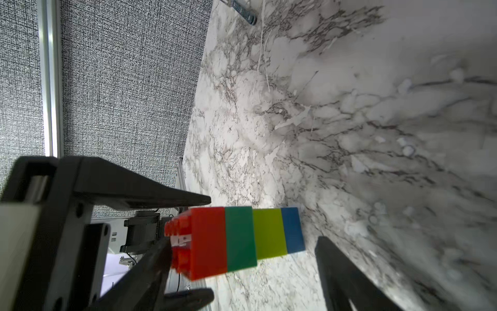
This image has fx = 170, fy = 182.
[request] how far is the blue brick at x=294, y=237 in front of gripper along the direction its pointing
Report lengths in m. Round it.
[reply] 0.03 m
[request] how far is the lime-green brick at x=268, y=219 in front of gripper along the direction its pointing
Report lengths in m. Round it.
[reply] 0.03 m
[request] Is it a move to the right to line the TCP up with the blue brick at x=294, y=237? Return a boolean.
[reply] True
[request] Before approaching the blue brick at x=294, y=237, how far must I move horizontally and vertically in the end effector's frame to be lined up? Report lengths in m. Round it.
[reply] 0.04 m right / 0.03 m down
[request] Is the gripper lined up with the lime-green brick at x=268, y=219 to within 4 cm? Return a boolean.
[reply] True
